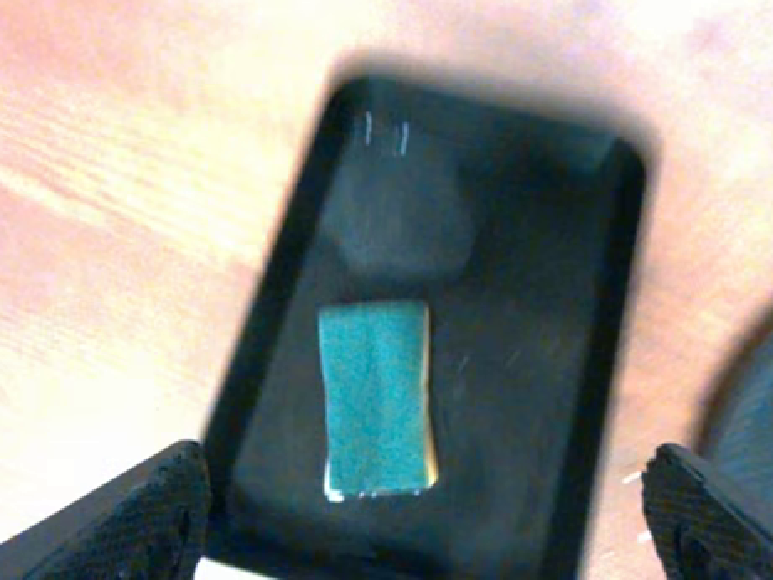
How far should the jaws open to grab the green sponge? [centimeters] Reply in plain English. Roughly 5.4 cm.
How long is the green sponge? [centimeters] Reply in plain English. Approximately 9.8 cm.
